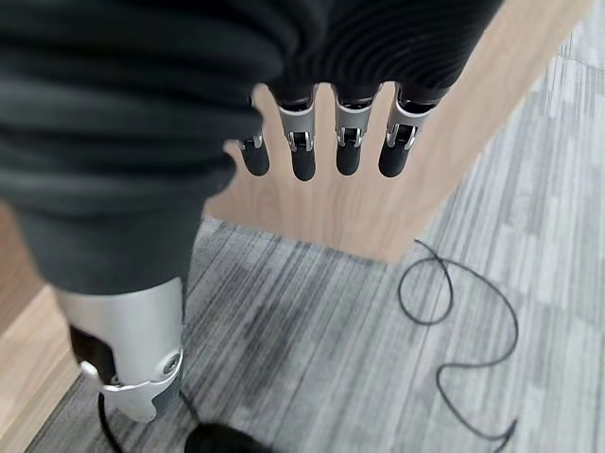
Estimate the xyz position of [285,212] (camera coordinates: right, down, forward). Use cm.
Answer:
(-0.3, -5.0, 52.6)

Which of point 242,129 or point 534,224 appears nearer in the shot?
point 242,129

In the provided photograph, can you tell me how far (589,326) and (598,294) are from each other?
3.24 inches

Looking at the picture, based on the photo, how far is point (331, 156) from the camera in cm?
37.5

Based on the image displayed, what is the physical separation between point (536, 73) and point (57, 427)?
77.3cm

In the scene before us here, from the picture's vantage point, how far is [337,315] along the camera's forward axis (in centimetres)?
57.9

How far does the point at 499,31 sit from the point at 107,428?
0.709 meters

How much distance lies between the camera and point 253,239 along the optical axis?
649mm

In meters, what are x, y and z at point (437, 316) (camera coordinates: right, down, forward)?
(0.292, 0.148, 0.583)

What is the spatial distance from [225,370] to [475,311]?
1.619 feet

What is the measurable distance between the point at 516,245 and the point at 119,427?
85.8 cm

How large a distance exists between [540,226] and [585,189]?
202 mm

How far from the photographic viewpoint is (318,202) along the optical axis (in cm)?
47.2

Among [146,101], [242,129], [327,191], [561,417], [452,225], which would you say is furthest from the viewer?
[452,225]

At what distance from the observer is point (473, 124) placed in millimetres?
285

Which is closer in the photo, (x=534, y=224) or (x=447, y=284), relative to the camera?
(x=447, y=284)

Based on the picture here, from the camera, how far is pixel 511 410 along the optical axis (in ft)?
1.684

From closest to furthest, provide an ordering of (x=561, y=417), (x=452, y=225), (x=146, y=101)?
(x=146, y=101), (x=561, y=417), (x=452, y=225)

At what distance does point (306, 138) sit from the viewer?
15.4 centimetres

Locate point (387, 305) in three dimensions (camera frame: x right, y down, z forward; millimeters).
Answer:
(197, 128, 590)

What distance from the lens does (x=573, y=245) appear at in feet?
2.177

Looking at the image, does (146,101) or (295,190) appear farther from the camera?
(295,190)

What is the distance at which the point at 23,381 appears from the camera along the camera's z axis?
464 millimetres
